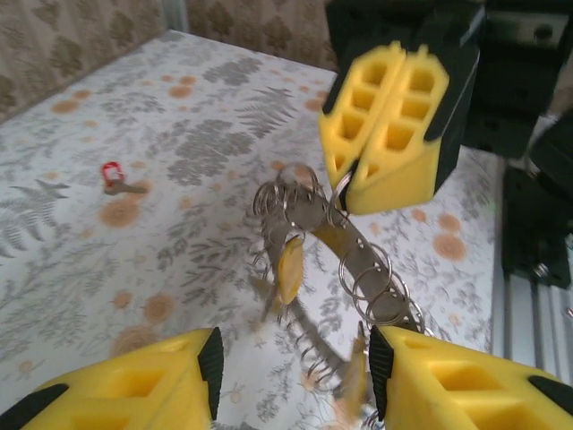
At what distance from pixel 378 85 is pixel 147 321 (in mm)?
301

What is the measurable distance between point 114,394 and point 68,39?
2.408 feet

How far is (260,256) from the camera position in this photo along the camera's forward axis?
390mm

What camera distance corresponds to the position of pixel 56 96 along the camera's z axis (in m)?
0.57

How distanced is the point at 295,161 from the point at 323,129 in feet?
1.20

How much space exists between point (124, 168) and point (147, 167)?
30mm

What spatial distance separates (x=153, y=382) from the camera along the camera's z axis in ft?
0.23

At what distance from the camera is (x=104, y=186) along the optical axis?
44.6cm

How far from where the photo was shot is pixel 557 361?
1.103ft

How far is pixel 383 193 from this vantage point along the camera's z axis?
13.4cm

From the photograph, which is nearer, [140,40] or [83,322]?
[83,322]

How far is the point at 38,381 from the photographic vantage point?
293mm

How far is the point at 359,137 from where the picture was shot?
5.34 inches

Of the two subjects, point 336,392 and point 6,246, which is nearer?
point 336,392

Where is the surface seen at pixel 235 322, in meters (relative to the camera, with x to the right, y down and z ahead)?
(-0.052, 0.105, 0.340)

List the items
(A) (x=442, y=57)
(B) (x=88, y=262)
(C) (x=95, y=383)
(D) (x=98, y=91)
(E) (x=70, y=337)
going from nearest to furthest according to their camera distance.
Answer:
(C) (x=95, y=383)
(A) (x=442, y=57)
(E) (x=70, y=337)
(B) (x=88, y=262)
(D) (x=98, y=91)

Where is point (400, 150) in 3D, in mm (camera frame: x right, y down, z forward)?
(44, -25, 137)

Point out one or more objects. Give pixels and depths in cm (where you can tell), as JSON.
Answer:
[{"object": "tiny red-headed key", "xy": [111, 173], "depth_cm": 46.2}, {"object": "small yellow-headed key", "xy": [288, 269]}, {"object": "floral-patterned table", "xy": [133, 107], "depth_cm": 56.6}, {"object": "large silvery-grey coiled metal keyring", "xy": [315, 224]}]
